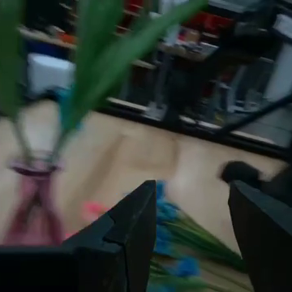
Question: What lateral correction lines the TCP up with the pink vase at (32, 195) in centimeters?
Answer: left: 10.7 centimeters

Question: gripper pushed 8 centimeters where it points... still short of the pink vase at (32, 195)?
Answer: nope

